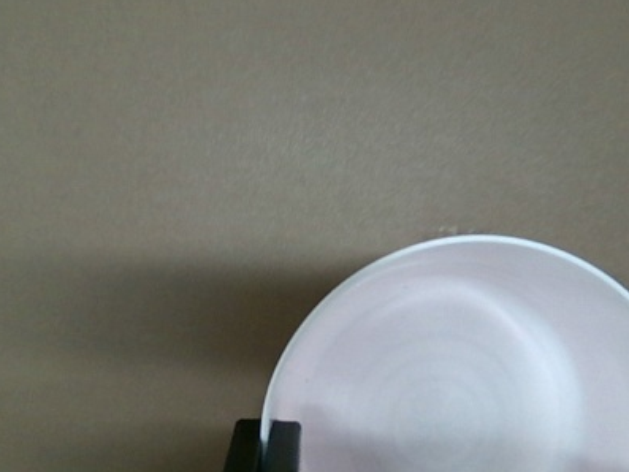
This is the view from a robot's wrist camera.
**I wonder if the surface at <249, 431> is further away from the camera than the surface at <358, 436>. True or false?**
False.

**What is the depth value of the surface at <263, 317>? A rough figure will do.**
~8 inches.

**Tell me the distance between the camera and the pink bowl seen at <490, 409>. A rough figure will do.**
~8 inches.

**How far is the surface at <263, 317> to the surface at <54, 453>? A rough figure will do.**
~3 inches.

**Let me check the distance from the surface at <116, 235> to the pink bowl seen at <490, 409>. A rough figure will do.**
~5 inches.

**In this picture, how far from the camera is the surface at <116, 235>? A rough figure will do.**
~8 inches.

**Please estimate how far the surface at <358, 436> lies from the surface at <534, 366>. A rough figure will do.**
~2 inches.

**So how far is the surface at <249, 431> from the surface at <26, 471>? A rough figure will do.**
~4 inches.

